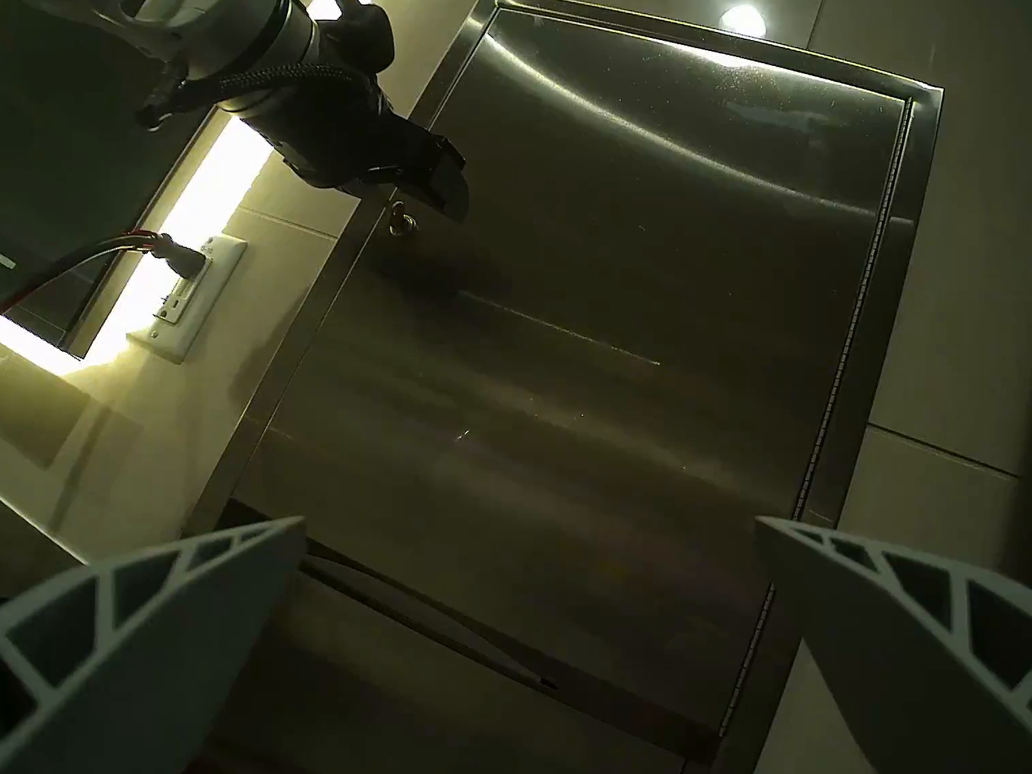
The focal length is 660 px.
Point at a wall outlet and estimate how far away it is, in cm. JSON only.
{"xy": [173, 329], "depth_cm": 55.6}
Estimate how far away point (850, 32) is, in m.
0.56
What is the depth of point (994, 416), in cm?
43.3
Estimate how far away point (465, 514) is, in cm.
46.7
